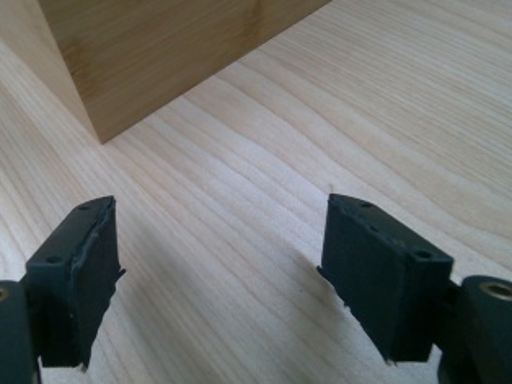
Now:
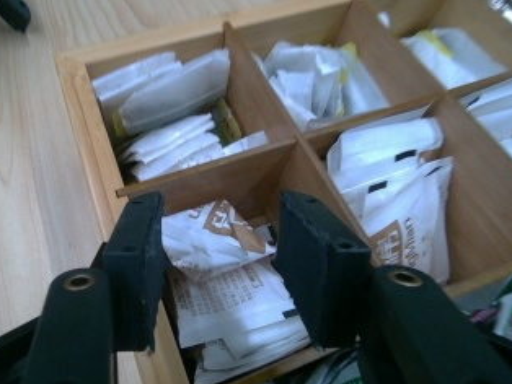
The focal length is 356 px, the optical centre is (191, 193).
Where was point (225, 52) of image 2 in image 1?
out of view
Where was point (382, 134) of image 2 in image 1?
out of view
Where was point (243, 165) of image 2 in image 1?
out of view
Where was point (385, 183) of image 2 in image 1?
out of view
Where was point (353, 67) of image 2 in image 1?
out of view
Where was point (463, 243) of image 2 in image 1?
out of view
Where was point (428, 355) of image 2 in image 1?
on the gripper
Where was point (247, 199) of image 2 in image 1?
out of view
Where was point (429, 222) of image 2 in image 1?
out of view
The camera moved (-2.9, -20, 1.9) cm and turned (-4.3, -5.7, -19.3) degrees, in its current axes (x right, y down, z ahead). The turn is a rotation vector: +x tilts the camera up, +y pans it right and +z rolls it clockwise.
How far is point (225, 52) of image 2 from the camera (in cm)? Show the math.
Same point in image 1: out of view, so can't triangulate
Estimated depth ≈ 16.0 cm
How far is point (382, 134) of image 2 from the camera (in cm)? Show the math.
Same point in image 1: out of view, so can't triangulate
Estimated depth ≈ 14.4 cm
